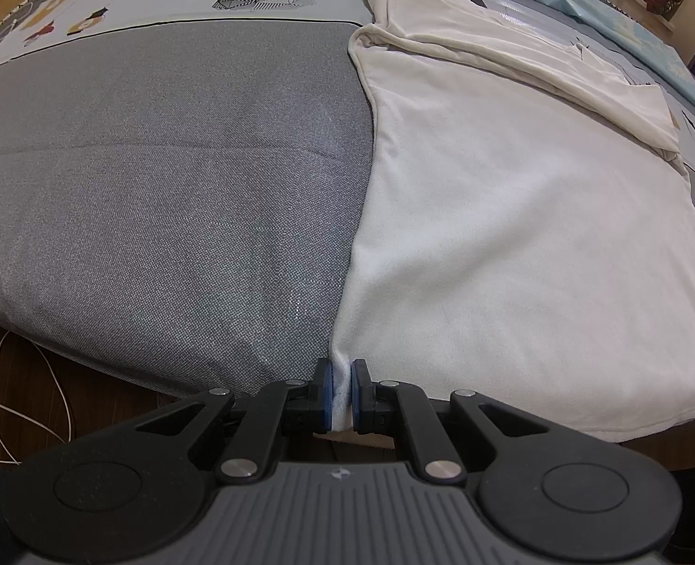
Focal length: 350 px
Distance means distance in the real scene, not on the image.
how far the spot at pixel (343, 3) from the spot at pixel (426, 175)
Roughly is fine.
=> 11in
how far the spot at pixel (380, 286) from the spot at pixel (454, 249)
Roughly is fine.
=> 2in
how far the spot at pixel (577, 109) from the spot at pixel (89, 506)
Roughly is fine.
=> 18in
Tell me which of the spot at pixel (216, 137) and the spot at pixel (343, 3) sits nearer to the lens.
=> the spot at pixel (216, 137)
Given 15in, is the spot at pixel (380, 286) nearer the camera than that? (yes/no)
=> yes
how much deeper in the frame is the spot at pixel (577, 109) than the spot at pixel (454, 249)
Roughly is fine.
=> 4in
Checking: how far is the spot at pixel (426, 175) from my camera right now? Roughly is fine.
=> 8in
